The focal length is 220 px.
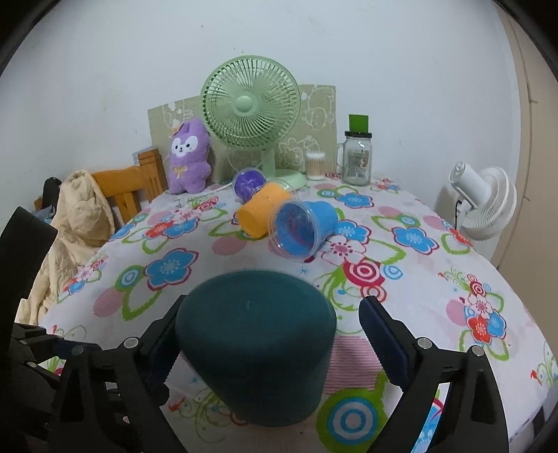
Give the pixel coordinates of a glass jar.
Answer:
(356,162)

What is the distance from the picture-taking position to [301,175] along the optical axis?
56.3 cm

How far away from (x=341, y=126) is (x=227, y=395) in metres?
0.688

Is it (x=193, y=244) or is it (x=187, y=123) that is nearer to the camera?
(x=193, y=244)

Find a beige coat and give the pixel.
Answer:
[77,223]

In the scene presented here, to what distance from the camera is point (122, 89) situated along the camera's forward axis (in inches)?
18.18

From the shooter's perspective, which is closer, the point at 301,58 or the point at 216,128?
the point at 216,128

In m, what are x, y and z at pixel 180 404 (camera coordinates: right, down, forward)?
(-0.077, 0.132, 0.119)

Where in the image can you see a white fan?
(485, 206)

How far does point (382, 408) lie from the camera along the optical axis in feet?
0.352

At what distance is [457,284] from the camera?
19.9 cm

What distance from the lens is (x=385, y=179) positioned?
0.583 metres

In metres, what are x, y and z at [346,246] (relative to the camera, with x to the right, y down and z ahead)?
(0.098, 0.012, 0.295)

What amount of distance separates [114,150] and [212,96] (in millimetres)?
516

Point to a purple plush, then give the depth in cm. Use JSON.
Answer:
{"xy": [188, 157], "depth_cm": 53.0}

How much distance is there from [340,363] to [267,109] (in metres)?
0.428

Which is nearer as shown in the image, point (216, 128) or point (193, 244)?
point (193, 244)

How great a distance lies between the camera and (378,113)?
0.546 meters

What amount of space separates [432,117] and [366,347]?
2.629ft

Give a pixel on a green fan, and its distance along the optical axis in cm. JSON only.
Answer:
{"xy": [251, 112], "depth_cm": 37.3}

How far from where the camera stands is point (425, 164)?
61.8 cm

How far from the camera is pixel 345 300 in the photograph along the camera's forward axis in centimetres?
21.0

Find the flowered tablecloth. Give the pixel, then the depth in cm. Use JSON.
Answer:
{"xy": [401, 279], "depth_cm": 22.5}
